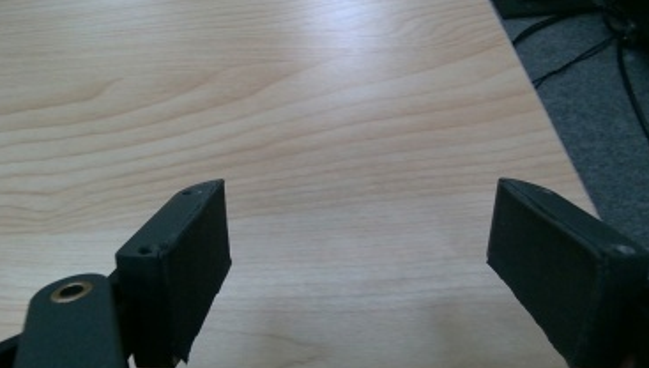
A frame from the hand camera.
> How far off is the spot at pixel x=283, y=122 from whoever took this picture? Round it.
About 0.17 m.
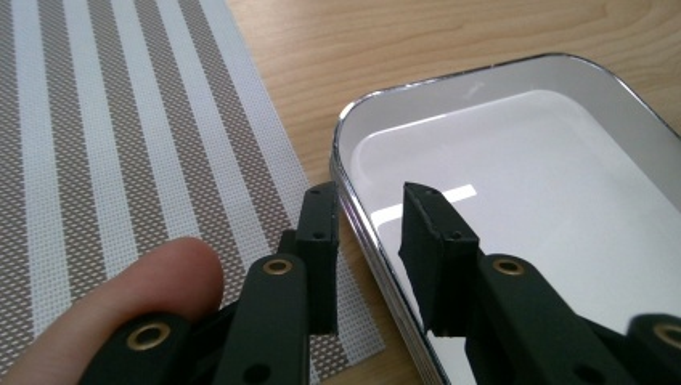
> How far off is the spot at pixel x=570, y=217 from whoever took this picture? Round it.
About 0.16 m.
